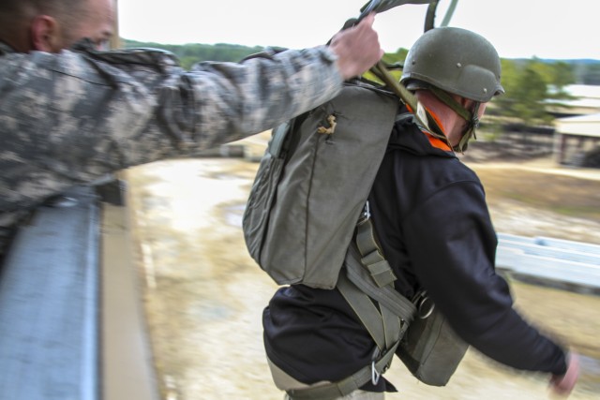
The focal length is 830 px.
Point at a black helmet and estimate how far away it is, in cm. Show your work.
Position in the image: (454, 64)
Endpoints: (408, 53), (500, 74)
Apparent size = sqrt((500 - 408)**2 + (74 - 53)**2) = 94 px
Actual size ~ 26.1 cm
Distance from the camera = focal length * actual size / apparent size = 830 * 26.1 / 94 = 230.5 cm
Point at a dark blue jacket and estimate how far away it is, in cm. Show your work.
Position in the image: (421, 258)
Endpoints: (277, 364), (488, 221)
Apparent size = sqrt((488 - 277)**2 + (364 - 221)**2) = 255 px
Actual size ~ 63.5 cm
Distance from the camera = focal length * actual size / apparent size = 830 * 63.5 / 255 = 206.7 cm
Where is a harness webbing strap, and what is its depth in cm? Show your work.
Position in the image: (364, 310)
Endpoints: (339, 274), (386, 347)
Apparent size = sqrt((386 - 339)**2 + (347 - 274)**2) = 87 px
Actual size ~ 22.3 cm
Distance from the camera = focal length * actual size / apparent size = 830 * 22.3 / 87 = 212.7 cm
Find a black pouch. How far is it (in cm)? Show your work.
Position in the image: (430, 346)
Endpoints: (422, 293), (438, 385)
Apparent size = sqrt((438 - 422)**2 + (385 - 293)**2) = 93 px
Actual size ~ 25.1 cm
Distance from the camera = focal length * actual size / apparent size = 830 * 25.1 / 93 = 224.0 cm
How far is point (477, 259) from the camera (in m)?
2.013
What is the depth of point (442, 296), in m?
2.050
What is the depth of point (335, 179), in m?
2.059
